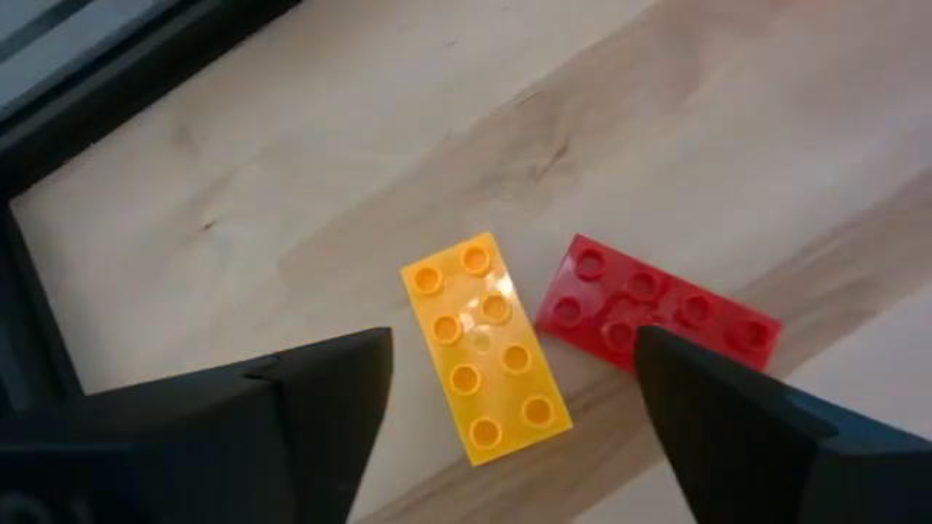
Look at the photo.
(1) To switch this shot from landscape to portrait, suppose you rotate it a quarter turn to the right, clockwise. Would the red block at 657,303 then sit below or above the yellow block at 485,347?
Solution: Below.
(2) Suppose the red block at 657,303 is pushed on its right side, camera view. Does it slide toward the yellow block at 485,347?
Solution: Yes.
